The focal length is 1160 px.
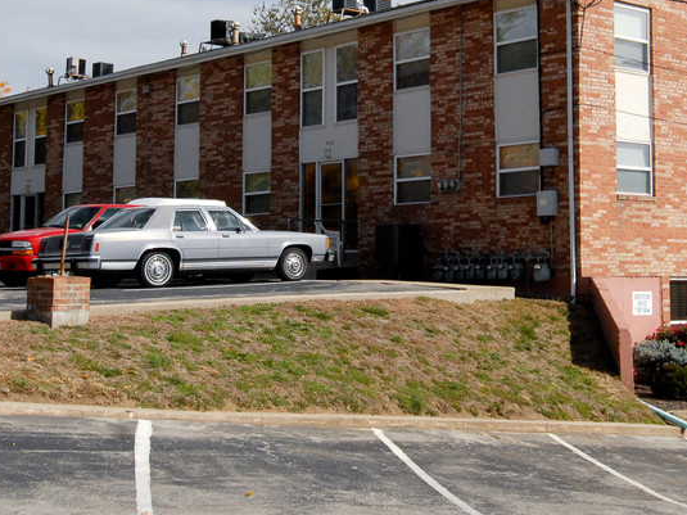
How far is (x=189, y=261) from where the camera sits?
2154 cm

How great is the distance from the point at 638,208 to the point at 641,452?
8010 mm

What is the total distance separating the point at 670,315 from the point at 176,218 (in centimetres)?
984

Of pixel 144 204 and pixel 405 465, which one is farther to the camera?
pixel 144 204

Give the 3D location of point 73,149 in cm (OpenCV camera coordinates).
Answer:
(-769, -310, 3358)

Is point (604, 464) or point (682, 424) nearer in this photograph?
point (604, 464)

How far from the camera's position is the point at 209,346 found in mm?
15066

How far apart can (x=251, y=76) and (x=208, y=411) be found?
54.6 ft

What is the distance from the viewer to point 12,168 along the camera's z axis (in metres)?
36.1

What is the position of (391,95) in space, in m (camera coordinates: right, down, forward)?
(1.02, -3.48, 24.86)

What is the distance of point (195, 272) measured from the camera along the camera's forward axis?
72.2 ft

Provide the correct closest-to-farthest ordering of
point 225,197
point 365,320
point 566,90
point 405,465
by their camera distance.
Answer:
point 405,465 < point 365,320 < point 566,90 < point 225,197

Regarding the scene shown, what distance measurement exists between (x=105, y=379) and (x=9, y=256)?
852 centimetres

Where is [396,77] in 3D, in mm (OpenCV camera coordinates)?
(1129, -3863, 24782)

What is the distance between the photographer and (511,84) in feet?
73.7

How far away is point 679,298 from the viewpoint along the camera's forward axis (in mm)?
23187

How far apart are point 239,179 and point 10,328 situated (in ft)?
47.8

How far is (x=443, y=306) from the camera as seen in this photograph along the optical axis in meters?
19.4

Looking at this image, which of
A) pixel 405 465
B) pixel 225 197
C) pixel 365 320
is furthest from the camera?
pixel 225 197

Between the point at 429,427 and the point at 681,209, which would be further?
the point at 681,209

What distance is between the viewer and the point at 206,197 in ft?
96.0

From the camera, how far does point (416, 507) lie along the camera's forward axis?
10172 mm

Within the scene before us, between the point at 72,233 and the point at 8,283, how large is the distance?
79.5 inches
